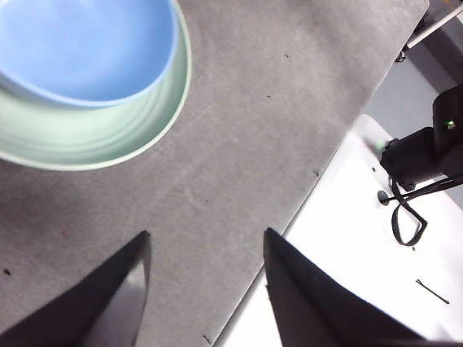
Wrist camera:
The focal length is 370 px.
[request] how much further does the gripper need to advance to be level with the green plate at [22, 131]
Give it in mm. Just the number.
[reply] 134
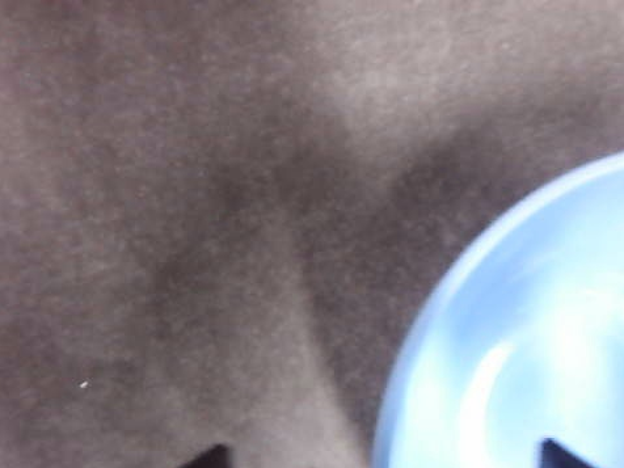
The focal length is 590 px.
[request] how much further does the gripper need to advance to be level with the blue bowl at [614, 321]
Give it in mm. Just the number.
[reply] 49
